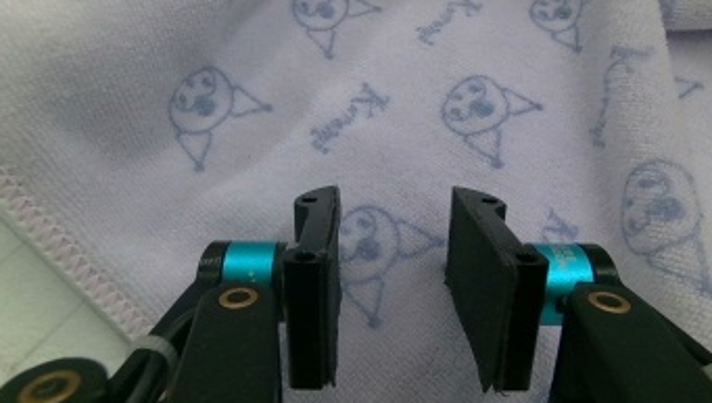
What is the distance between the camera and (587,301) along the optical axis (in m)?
0.069

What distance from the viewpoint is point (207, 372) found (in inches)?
2.17

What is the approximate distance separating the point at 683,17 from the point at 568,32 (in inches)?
1.52

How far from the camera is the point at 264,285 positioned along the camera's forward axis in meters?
0.072

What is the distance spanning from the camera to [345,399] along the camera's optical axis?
8.6 cm

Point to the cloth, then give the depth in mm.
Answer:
(491, 88), 120 mm

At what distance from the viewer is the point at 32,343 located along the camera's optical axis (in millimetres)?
101

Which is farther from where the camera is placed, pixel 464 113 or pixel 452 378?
pixel 464 113

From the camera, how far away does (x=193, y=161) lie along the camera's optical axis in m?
0.101

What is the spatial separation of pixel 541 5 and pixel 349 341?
0.116 m

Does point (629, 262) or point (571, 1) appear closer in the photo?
point (629, 262)

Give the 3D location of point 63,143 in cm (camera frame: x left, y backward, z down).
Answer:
(5.7, -8.7, -1.1)

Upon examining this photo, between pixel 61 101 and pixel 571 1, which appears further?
pixel 571 1

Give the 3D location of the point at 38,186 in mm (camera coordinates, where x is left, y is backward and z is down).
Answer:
(61, -86, -3)

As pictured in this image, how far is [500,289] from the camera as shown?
71mm

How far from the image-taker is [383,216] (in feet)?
0.322

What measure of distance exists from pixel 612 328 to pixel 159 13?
0.331ft

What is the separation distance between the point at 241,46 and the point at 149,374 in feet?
0.289
